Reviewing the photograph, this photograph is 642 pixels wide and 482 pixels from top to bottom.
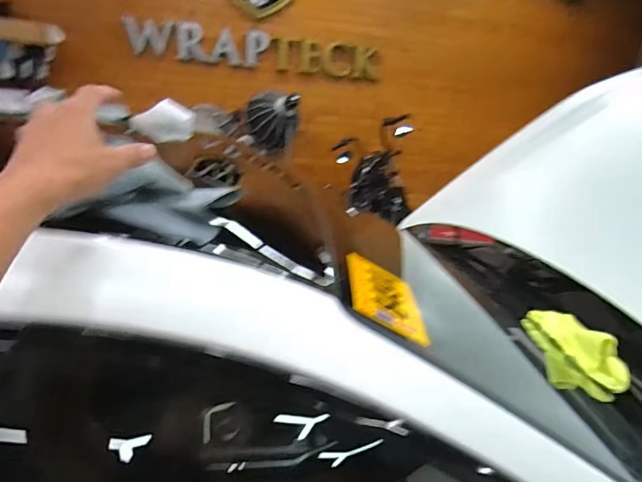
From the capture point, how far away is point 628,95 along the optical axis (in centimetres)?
169.1

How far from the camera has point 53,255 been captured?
1.116 feet

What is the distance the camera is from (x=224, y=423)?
3.697 ft

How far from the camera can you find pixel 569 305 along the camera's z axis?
3.957ft

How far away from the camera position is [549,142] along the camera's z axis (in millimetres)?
1792

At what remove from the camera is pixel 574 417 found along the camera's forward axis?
0.78 m

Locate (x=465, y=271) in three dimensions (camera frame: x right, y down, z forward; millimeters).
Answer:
(477, 100, 1380)

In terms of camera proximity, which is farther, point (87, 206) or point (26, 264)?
point (87, 206)

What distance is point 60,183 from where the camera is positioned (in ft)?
0.92

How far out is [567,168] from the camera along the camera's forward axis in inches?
71.10

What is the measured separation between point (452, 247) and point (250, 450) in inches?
52.50

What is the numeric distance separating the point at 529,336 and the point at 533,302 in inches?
13.46

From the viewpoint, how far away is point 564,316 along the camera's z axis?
3.311ft

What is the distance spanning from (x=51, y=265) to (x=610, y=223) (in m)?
2.03

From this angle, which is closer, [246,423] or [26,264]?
[26,264]

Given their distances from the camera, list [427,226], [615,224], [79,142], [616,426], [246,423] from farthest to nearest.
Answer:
1. [427,226]
2. [615,224]
3. [246,423]
4. [616,426]
5. [79,142]

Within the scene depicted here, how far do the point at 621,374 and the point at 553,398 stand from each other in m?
0.18

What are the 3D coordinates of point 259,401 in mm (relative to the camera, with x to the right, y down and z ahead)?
(-172, 448, 1167)

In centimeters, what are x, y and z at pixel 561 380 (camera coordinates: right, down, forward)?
(48.9, 28.3, 85.1)

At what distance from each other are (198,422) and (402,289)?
813mm

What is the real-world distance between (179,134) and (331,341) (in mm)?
832

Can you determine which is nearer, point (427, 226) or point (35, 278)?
point (35, 278)

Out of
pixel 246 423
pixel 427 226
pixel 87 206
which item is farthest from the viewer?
pixel 427 226
